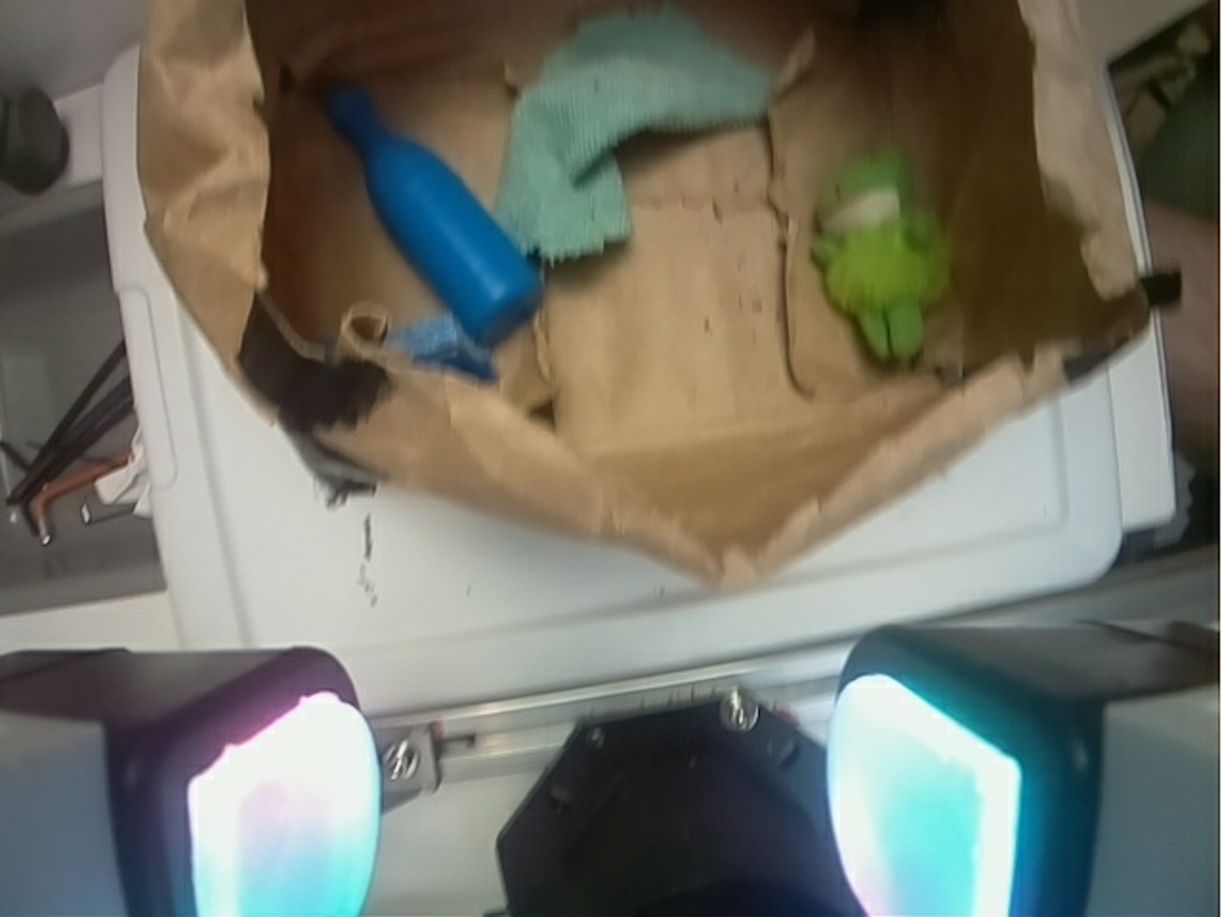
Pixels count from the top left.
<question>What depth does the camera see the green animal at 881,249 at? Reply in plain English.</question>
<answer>The green animal at 881,249 lies at roughly 8 in from the camera.</answer>
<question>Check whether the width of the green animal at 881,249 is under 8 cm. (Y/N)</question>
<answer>Y</answer>
